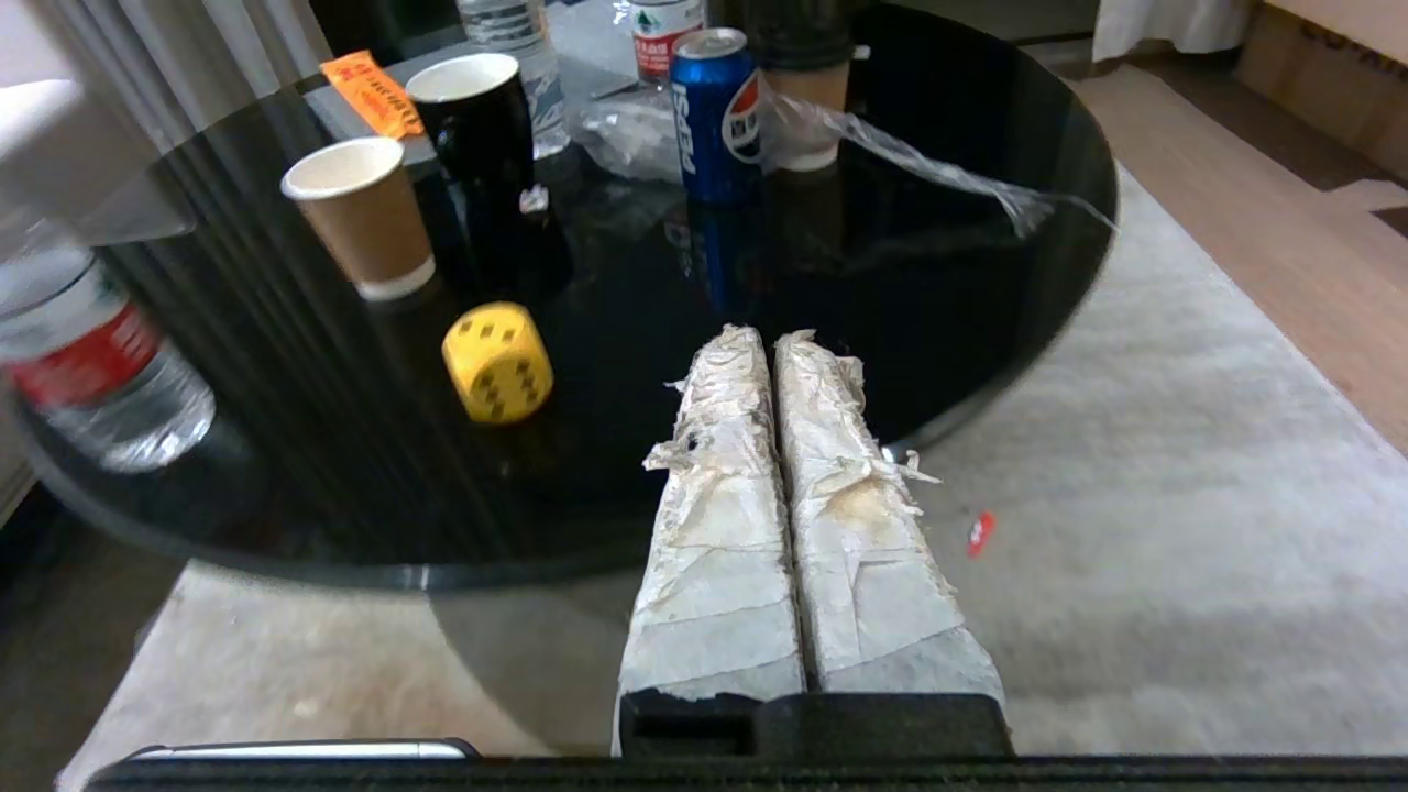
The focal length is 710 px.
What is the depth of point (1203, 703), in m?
0.665
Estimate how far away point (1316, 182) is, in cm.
125.5
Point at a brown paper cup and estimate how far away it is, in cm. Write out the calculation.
Location: (362, 216)
Opposite edges: (335, 144), (380, 301)
Apparent size = √((380 - 335)² + (301 - 144)²) = 163 px
Real size ≈ 11.5 cm
Distance from the camera = focal length · real size / apparent size = 710 · 11.5 / 163 = 50.1 cm
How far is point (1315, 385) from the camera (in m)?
0.921
